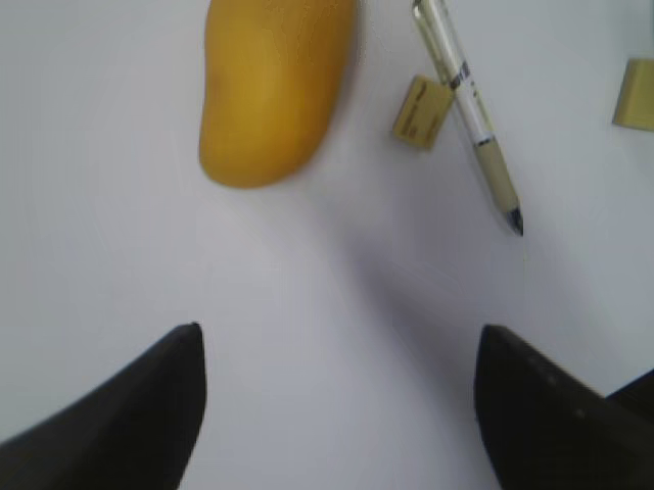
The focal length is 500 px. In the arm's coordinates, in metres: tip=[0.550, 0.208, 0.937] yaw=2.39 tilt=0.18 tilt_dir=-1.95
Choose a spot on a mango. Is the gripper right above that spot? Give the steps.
Mango: pixel (278, 53)
Going straight down, the gripper lands at: (351, 229)
Offset right in the picture ≈ -0.030 m
Offset up in the picture ≈ 0.084 m
Picture right, in the arm's axes = (cos(yaw), sin(yaw)) = (cos(2.39), sin(2.39)) = (-0.731, 0.683)
Picture up, in the arm's axes = (-sin(yaw), cos(yaw)) = (-0.683, -0.731)
Move = offset right × picture right + offset up × picture up = -0.030 × (-0.731, 0.683) + 0.084 × (-0.683, -0.731) = (-0.035, -0.082) m
New position = tip + move = (0.550, 0.208) + (-0.035, -0.082) = (0.515, 0.126) m
Distance to move = √((-0.035)² + (-0.082)²) = 0.089 m
Lined up (within 0.02 m)? 0.089 ≥ 0.02, so no
